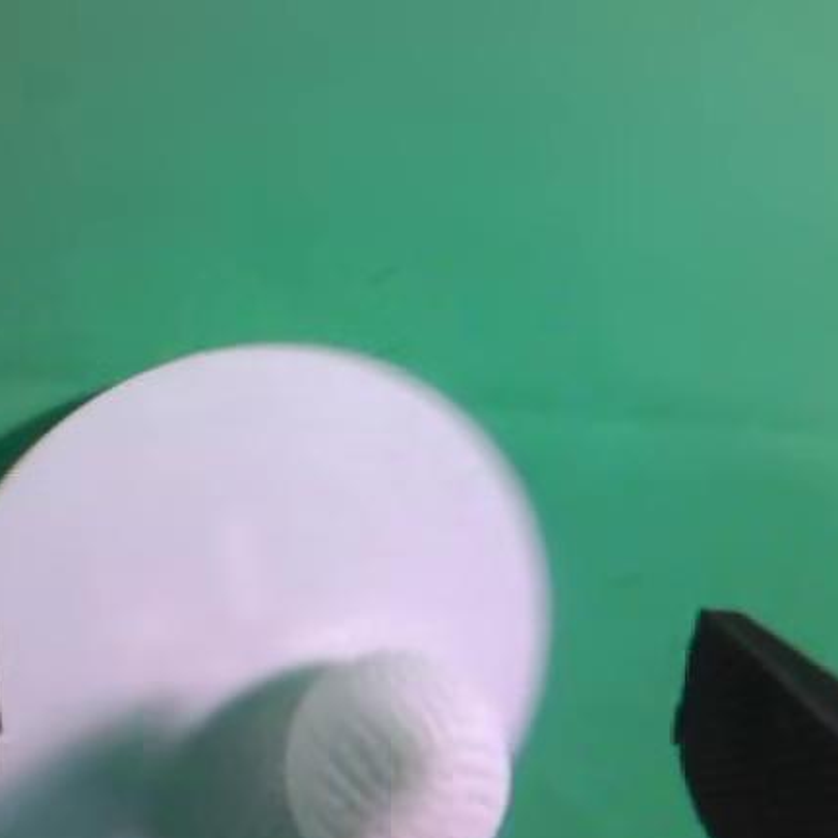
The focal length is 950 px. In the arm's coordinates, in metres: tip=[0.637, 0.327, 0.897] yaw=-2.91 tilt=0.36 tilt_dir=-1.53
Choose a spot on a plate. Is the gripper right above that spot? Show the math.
Plate: pixel (235, 583)
Going straight down, the gripper lands at: (316, 581)
Offset right in the picture ≈ -0.016 m
Offset up in the picture ≈ 0.000 m
Picture right, in the arm's axes = (cos(yaw), sin(yaw)) = (cos(-2.91), sin(-2.91)) = (-0.973, -0.230)
Picture up, in the arm's axes = (-sin(yaw), cos(yaw)) = (0.230, -0.973)
Move = offset right * picture right + offset up * picture up = -0.016 * (-0.973, -0.230) + 0.000 * (0.230, -0.973) = (0.016, 0.004) m
New position = tip + move = (0.637, 0.327) + (0.016, 0.004) = (0.653, 0.331) m
Length of the move = sqrt(0.016^2 + 0.004^2) = 0.016 m
Lined up (within 0.02 m)? 0.016 < 0.02, so yes
